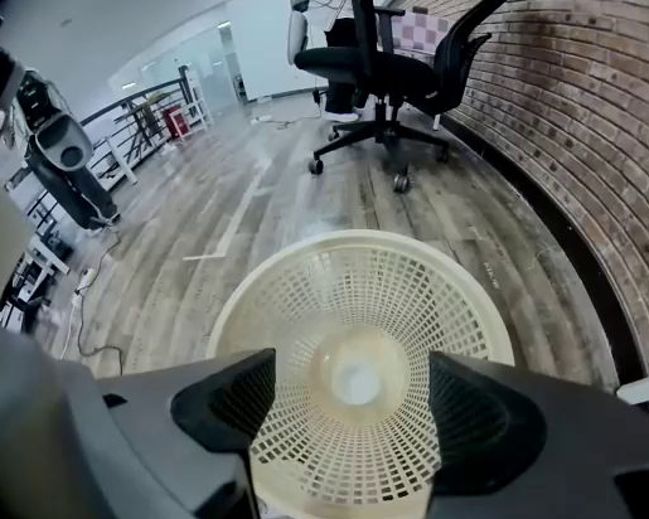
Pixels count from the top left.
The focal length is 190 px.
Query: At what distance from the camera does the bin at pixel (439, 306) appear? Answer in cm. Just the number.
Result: 18.9
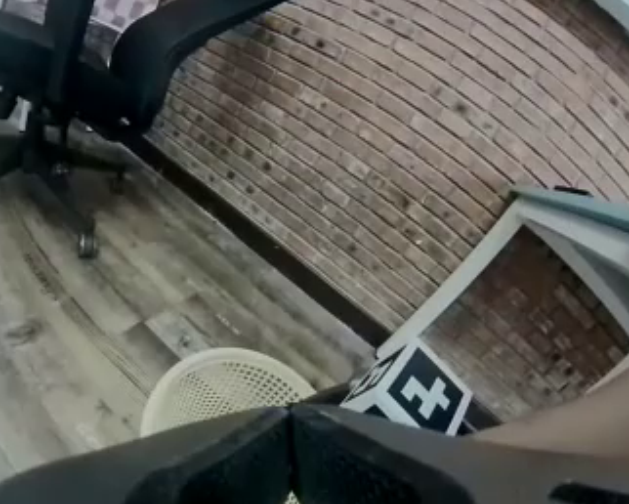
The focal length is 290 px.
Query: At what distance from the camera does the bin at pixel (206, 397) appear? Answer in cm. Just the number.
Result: 38.8
